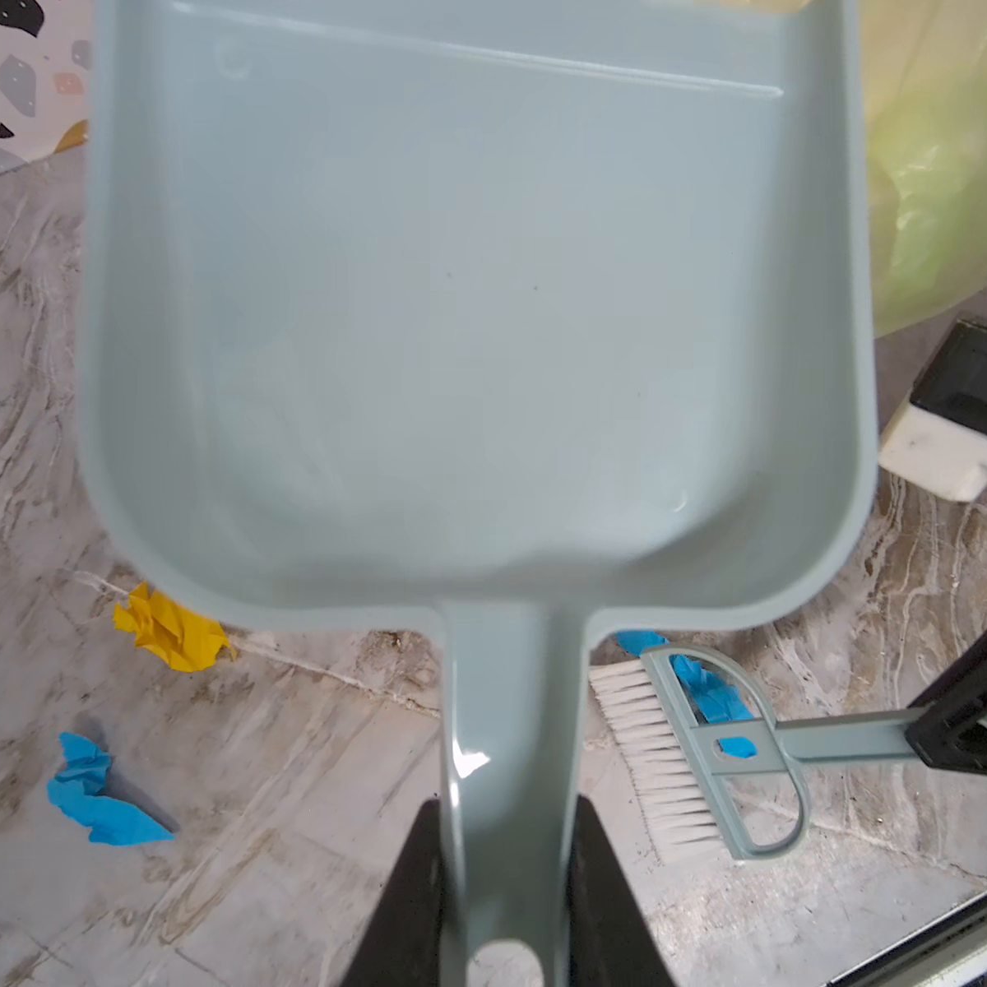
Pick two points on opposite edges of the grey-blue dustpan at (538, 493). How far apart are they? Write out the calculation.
Real size ~ 11.4 cm
Edges: (89, 493), (873, 493)
Size in the image = 873 - 89 = 784 px
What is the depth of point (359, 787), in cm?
31.5
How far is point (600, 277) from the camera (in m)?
0.106
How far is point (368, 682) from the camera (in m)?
0.330
